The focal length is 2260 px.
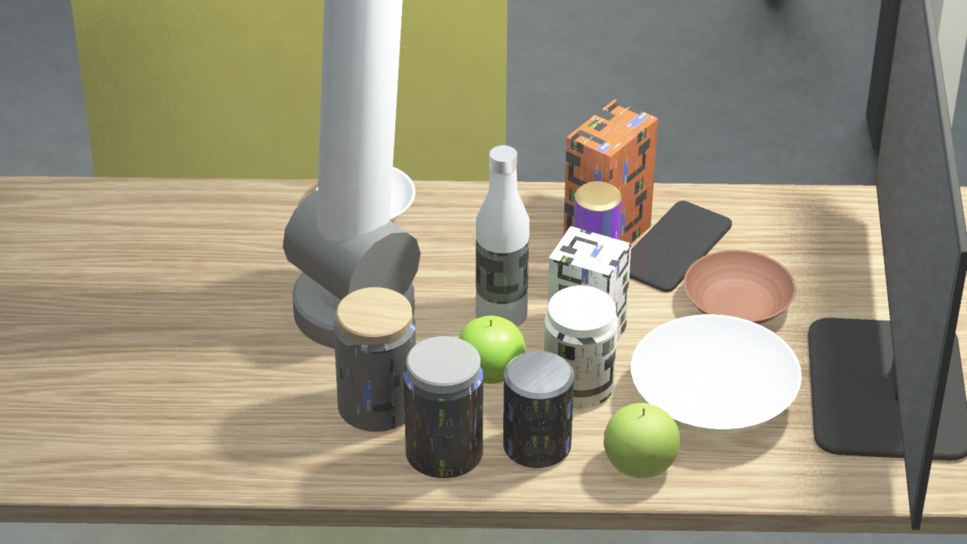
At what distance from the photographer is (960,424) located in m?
2.465

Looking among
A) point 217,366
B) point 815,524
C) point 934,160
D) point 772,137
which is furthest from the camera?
point 772,137

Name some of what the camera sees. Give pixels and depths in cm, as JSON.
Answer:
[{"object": "monitor", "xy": [925, 270], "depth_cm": 223.5}, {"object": "bowl", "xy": [739, 285], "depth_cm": 265.3}]

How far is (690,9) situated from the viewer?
4.720 m

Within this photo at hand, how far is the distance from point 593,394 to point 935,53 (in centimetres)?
53.1

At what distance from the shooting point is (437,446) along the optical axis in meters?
2.374

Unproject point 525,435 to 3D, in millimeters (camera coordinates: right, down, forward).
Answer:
(44, 173, 2391)

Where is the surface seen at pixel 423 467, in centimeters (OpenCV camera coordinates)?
(-6.4, 20.8, 240.2)

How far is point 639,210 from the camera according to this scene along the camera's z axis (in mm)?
2699

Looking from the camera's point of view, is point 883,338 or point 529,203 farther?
point 529,203

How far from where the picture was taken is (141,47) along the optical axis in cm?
369.9

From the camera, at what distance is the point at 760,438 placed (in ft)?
8.074

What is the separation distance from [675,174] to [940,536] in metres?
1.006

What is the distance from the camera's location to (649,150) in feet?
8.713

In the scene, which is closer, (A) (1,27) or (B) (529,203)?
(B) (529,203)

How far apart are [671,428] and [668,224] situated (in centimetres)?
41.8

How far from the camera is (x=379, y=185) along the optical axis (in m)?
2.474

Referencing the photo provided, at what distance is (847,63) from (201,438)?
2.429 metres
